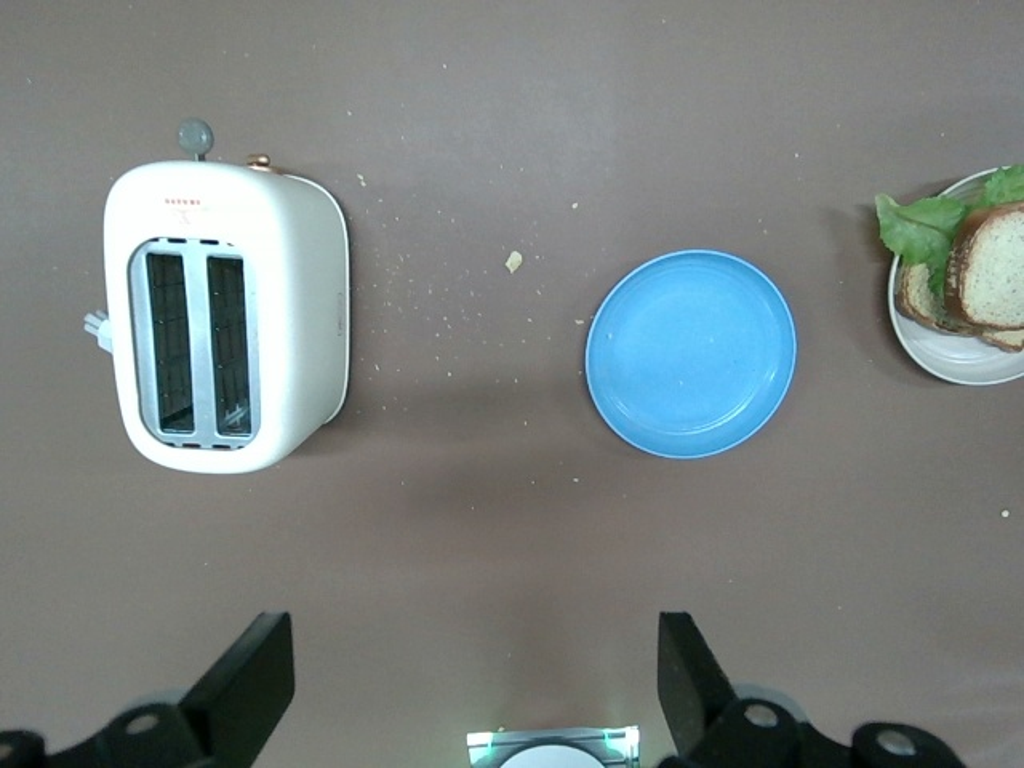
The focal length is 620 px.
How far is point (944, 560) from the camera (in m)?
0.66
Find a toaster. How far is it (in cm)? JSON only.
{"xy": [221, 327], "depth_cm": 44.4}
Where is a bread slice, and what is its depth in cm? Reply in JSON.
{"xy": [986, 260], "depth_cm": 51.1}
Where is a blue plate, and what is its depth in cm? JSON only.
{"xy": [692, 344], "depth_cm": 59.5}
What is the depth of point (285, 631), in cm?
14.7
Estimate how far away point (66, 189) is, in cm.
55.9
